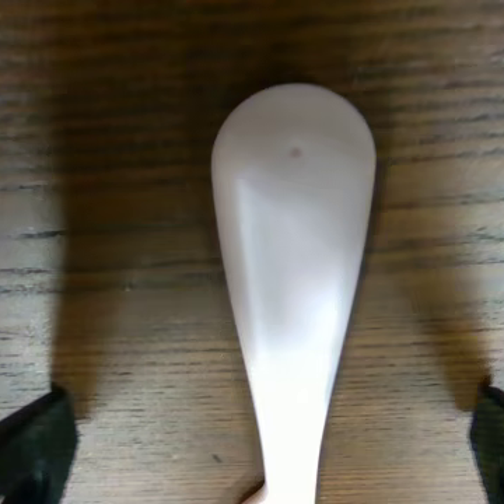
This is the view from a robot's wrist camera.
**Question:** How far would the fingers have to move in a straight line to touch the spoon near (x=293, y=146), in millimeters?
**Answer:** 61

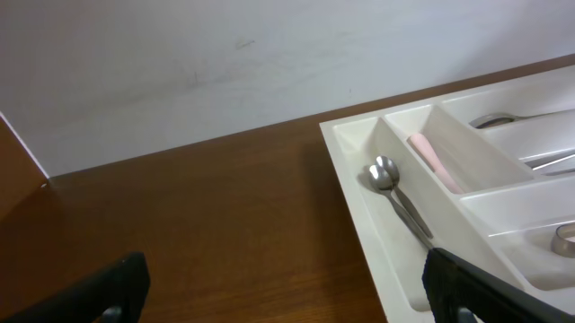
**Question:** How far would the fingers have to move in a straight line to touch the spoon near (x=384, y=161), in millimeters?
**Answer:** 310

